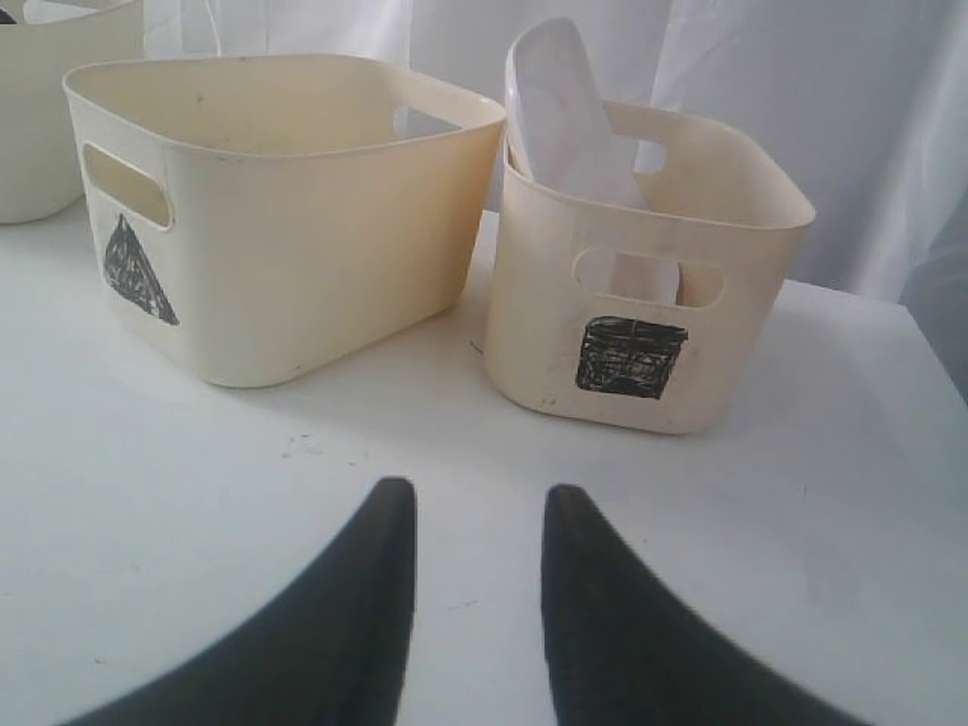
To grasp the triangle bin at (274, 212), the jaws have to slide left.
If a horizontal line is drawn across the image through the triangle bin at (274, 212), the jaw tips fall below it.
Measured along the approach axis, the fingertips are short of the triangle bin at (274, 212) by 27.2 centimetres.
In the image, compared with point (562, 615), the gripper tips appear higher.
